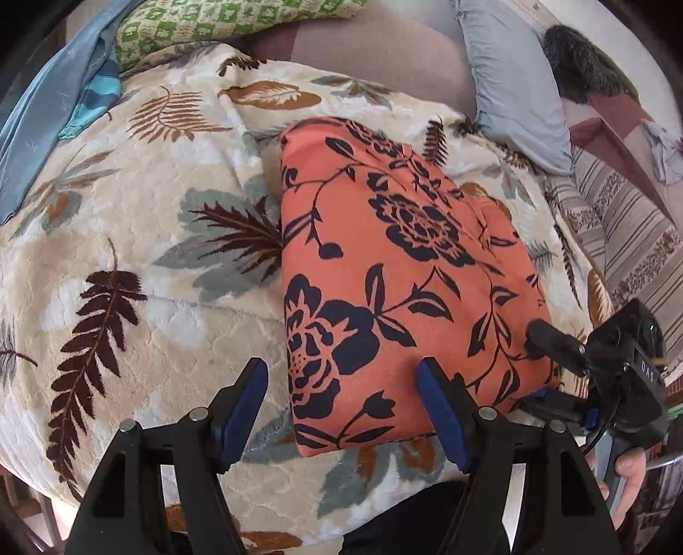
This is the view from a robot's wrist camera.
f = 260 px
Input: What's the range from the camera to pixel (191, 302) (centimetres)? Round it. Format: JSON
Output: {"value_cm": 16}
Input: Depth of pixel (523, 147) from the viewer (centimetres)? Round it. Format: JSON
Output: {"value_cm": 42}
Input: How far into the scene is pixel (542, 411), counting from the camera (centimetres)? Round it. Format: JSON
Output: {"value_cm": 17}
